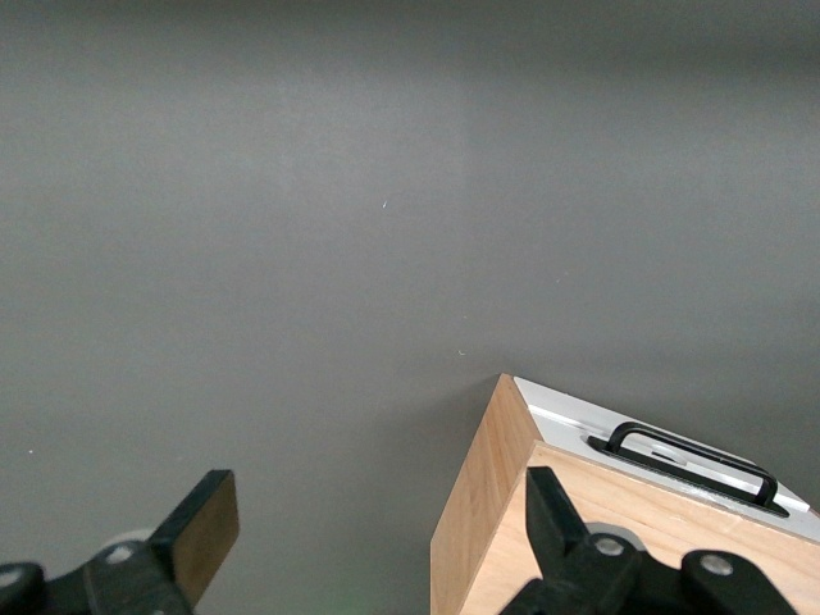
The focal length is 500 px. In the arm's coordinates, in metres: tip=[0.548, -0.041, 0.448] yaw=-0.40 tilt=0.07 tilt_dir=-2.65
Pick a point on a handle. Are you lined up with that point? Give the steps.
Handle: at (628, 428)
Going straight down, the gripper lands at: (422, 311)
Gap right in the picture: about 0.197 m
Gap up in the picture: about -0.091 m
Picture right, in the arm's axes = (cos(yaw), sin(yaw)) = (cos(-0.40), sin(-0.40)) = (0.921, -0.389)
Picture up, in the arm's axes = (-sin(yaw), cos(yaw)) = (0.389, 0.921)
Move = gap right * picture right + gap up * picture up = 0.197 * (0.921, -0.389) + (-0.091) * (0.389, 0.921) = (0.146, -0.160) m
New position = tip + move = (0.548, -0.041) + (0.146, -0.160) = (0.694, -0.201) m
Length of the move = sqrt(0.146^2 + (-0.160)^2) = 0.217 m
Lined up (within 0.02 m)? 0.217 >= 0.02, so no
